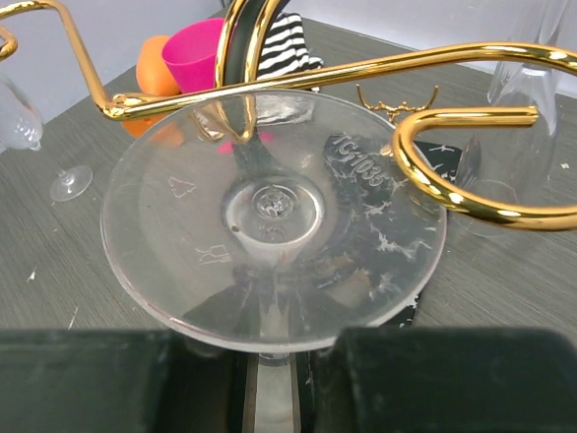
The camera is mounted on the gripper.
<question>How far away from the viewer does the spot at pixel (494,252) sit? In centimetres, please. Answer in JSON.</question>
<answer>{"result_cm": 36.6}</answer>
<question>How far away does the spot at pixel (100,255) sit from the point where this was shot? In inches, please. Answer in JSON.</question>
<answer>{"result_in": 18.5}</answer>
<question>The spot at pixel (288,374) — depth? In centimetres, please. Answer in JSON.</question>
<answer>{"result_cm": 33.8}</answer>
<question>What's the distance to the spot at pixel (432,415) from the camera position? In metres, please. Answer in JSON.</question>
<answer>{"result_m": 0.030}</answer>
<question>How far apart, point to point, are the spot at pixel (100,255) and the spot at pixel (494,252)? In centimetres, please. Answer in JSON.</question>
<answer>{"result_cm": 43.8}</answer>
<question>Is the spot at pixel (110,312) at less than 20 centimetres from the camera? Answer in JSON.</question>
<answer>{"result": false}</answer>
